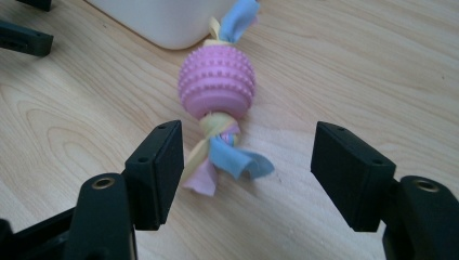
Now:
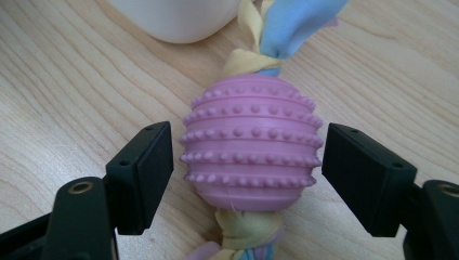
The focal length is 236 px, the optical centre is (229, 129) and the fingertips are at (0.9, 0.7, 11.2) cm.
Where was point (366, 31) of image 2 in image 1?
[296, 35]
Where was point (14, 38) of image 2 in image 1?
[79, 57]
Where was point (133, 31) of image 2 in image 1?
[149, 48]
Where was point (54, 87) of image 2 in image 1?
[103, 81]
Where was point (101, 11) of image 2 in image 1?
[129, 39]
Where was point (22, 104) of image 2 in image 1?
[84, 91]
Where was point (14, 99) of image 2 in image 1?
[79, 88]
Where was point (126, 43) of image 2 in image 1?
[145, 54]
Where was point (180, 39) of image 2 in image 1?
[176, 44]
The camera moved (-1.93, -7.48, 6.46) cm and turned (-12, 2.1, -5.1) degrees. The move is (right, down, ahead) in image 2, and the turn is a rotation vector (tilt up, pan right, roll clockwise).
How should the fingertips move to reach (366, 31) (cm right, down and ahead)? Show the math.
Same point in image 1: (296, 35)
Lens distortion: small
With the camera's turn undone = (296, 35) rotated by (12, -2.1, 5.1) degrees = (305, -20)
Disparity in x = 305 − 366 = -61 px
Pixels from centre = 305 − 229 = 76 px
Depth = (focal length × move right − pixels from centre × move ahead) / disparity = (236 × (-1.93) − 76 × 6.46) / (-61) = (-455.48 − 490.96) / (-61) = -946.44 / (-61) = 15.5 cm
Right of the camera = (x − centre x) × depth / focal length = (366 − 229) × 15.5 / 236 = 9.0 cm
Down from the camera = (y − centre y) × depth / focal length = (31 − 129) × 15.5 / 236 = -6.4 cm
From the fingertips = (right, down, depth) − fingertips = (9.0, -6.4, 15.5) − (0.9, 0.7, 11.2) = (8.1, -7.1, 4.3) cm
Is that point where the fingertips would close? no
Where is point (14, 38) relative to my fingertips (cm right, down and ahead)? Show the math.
Same point in image 1: (79, 57)
Lens distortion: small
With the camera's turn undone = (79, 57) rotated by (12, -2.1, 5.1) degrees = (61, -20)
Disparity in y = -20 − 38 = -58 px
Pixels from centre = -20 − 129 = -149 px
Depth = (focal length × move down − pixels from centre × move ahead) / disparity = (236 × (-7.48) − (-149) × 6.46) / (-58) = (-1765.28 − (-962.54)) / (-58) = -802.74 / (-58) = 13.8 cm
Right of the camera = (x − centre x) × depth / focal length = (14 − 229) × 13.8 / 236 = -12.6 cm
Down from the camera = (y − centre y) × depth / focal length = (38 − 129) × 13.8 / 236 = -5.3 cm
From the fingertips = (right, down, depth) − fingertips = (-12.6, -5.3, 13.8) − (0.9, 0.7, 11.2) = (-13.5, -6.0, 2.6) cm
Is that point where the fingertips would close? no
